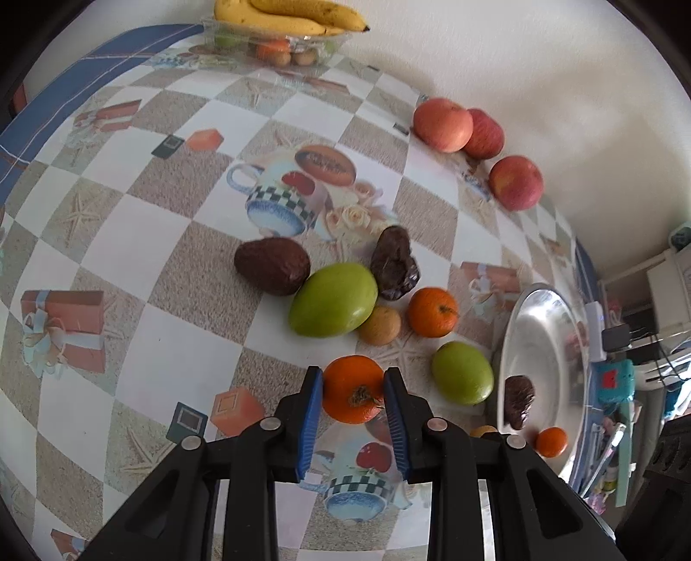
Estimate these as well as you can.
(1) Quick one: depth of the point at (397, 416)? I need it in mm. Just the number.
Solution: 92
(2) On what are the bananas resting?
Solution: The bananas are resting on top of a clear container that holds other produce.
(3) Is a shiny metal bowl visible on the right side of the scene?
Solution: Yes, a shiny metal bowl is visible on the right side of the scene.
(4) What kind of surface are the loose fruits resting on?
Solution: They are resting on a table surface with a grey and white checkered pattern decorated with printed cups, gift boxes and starfish.
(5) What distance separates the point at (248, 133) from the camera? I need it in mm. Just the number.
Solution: 180
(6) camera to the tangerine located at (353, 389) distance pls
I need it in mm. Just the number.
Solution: 127
